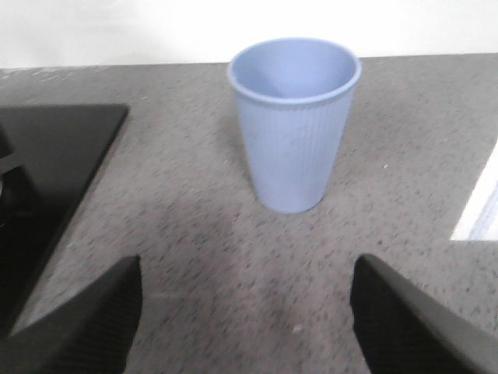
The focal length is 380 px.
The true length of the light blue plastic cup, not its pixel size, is twelve centimetres.
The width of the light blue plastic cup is seven centimetres.
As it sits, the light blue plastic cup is eleven centimetres tall.
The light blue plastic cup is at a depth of twenty-nine centimetres.
